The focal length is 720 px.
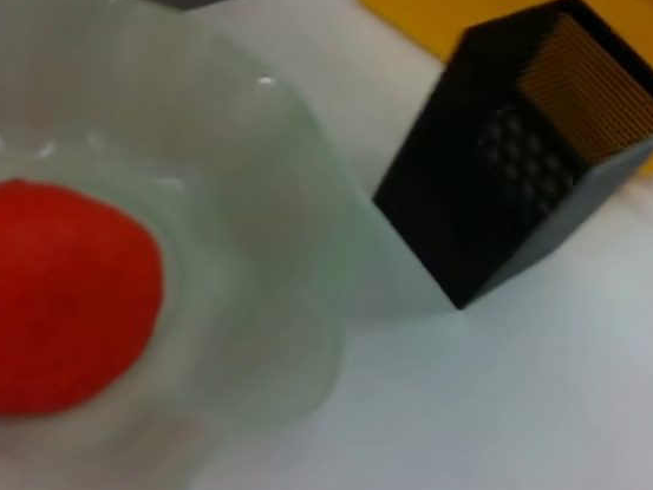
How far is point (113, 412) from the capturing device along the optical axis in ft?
0.867

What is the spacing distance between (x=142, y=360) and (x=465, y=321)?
0.147m

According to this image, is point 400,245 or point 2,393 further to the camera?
point 400,245

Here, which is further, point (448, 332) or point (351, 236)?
point (448, 332)

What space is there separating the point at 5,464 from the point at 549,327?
0.790 feet

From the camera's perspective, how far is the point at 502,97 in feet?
0.877

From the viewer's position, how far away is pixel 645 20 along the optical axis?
337mm

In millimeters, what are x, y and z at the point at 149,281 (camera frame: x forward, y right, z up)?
(246, -60, -12)

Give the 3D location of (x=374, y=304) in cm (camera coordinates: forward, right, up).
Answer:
(32.5, 2.2, -2.7)

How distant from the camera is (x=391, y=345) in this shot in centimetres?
31.6

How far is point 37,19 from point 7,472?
180mm

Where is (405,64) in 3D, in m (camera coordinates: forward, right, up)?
(0.418, 0.046, 0.105)

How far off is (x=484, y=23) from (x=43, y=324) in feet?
0.629

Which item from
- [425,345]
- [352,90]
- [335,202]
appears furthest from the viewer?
[352,90]

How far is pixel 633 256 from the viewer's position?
38.9 cm

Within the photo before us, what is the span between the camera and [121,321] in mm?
240

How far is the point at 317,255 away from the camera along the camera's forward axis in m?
0.275

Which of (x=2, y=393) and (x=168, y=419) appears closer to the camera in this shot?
(x=2, y=393)

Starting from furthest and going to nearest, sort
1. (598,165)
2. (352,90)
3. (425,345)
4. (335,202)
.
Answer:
(352,90) > (425,345) > (335,202) > (598,165)

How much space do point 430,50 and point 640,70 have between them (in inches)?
6.08

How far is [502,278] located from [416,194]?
2.19 inches

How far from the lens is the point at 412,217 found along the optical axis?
33.6 cm

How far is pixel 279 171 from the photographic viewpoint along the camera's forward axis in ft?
0.986
